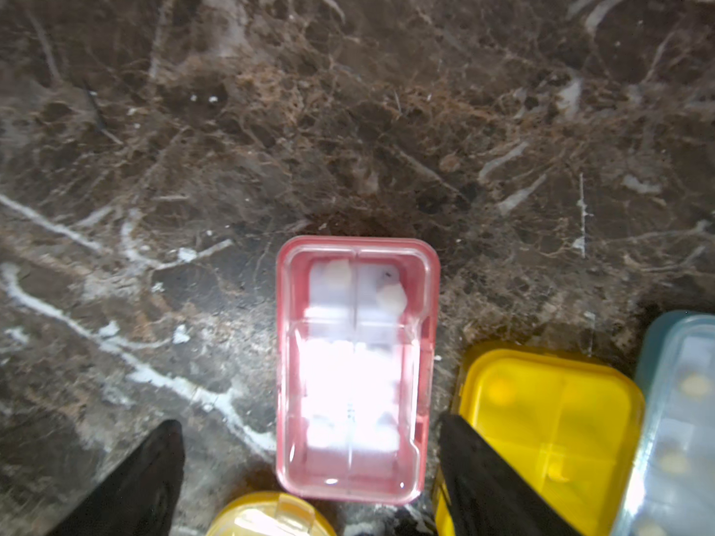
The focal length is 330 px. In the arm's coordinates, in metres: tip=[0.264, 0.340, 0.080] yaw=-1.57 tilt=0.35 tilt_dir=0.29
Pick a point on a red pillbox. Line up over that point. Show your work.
Red pillbox: at (357, 363)
Where the gripper would land: (326, 350)
Offset right in the picture: about 0.013 m
Offset up in the picture: about -0.005 m
Picture right, in the arm's axes = (cos(yaw), sin(yaw)) = (cos(-1.57), sin(-1.57)) = (0.001, -1.000)
Picture up, in the arm's axes = (-sin(yaw), cos(yaw)) = (1.000, 0.001)
Move = offset right * picture right + offset up * picture up = 0.013 * (0.001, -1.000) + (-0.005) * (1.000, 0.001) = (-0.005, -0.013) m
New position = tip + move = (0.264, 0.340) + (-0.005, -0.013) = (0.259, 0.327) m
Length of the move = sqrt((-0.005)^2 + (-0.013)^2) = 0.014 m
Lined up already (within 0.02 m)? 0.014 < 0.02, so yes
